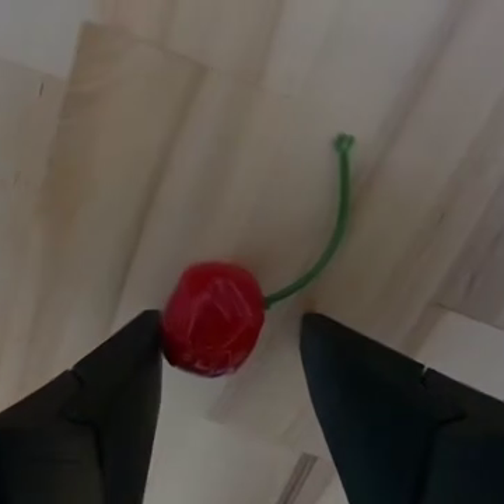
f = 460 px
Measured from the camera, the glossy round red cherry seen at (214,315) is 8.9cm away.
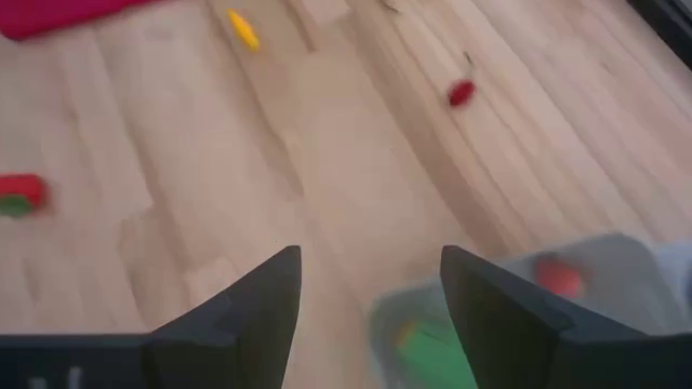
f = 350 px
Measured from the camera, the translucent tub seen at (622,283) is 26.0cm away.
